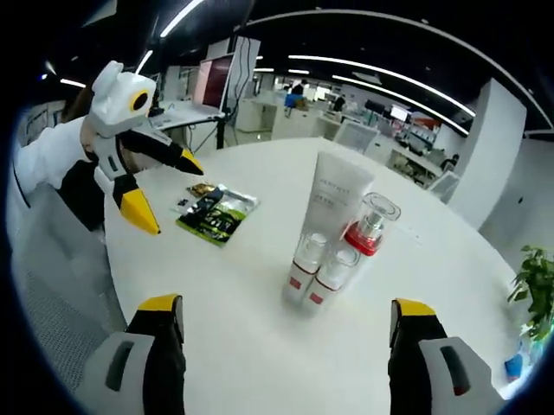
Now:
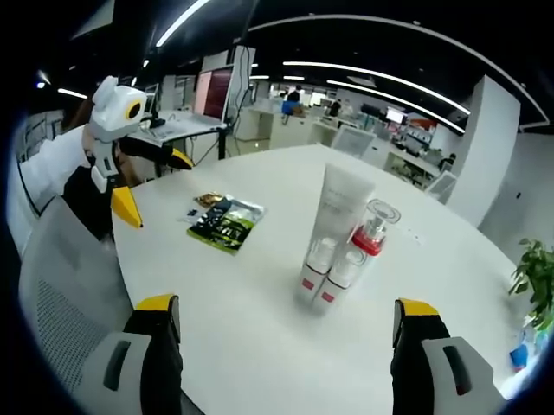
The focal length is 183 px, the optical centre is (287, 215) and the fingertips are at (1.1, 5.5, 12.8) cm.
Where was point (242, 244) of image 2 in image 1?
[230, 236]
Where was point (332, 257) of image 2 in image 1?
[322, 255]
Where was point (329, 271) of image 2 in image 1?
[318, 270]
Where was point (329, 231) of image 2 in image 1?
[320, 226]
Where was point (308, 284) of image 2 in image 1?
[296, 283]
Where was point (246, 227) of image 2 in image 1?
[236, 219]
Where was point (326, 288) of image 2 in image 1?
[315, 289]
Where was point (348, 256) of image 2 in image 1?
[339, 255]
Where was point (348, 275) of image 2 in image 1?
[338, 276]
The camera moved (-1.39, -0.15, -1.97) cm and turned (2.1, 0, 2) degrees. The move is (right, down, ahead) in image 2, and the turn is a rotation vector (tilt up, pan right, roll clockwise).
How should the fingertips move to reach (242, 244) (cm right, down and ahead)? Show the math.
Match in image 1: (230, 236)
Lens distortion: too large to triangulate
Depth ≈ 32.6 cm
Right of the camera ≈ -8.4 cm
Down from the camera ≈ 5.2 cm
Offset = (right, down, depth) − fingertips = (-8.4, 5.2, 32.6) − (1.1, 5.5, 12.8) = (-9.5, -0.3, 19.8) cm
If I closed now, would that point be between the fingertips? no
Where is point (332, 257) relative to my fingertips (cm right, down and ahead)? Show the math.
Match in image 1: (322, 255)
Lens distortion: small
With the camera's turn undone = (322, 255) rotated by (-2.1, 0, -2) degrees = (324, 261)
Shift in x = 324 − 332 = -8 px, too small to triangulate
Depth ≈ 18.8 cm
Right of the camera ≈ 4.8 cm
Down from the camera ≈ 4.4 cm
Offset = (right, down, depth) − fingertips = (4.8, 4.4, 18.8) − (1.1, 5.5, 12.8) = (3.7, -1.1, 6.0) cm
If I closed now, would that point be between the fingertips? no
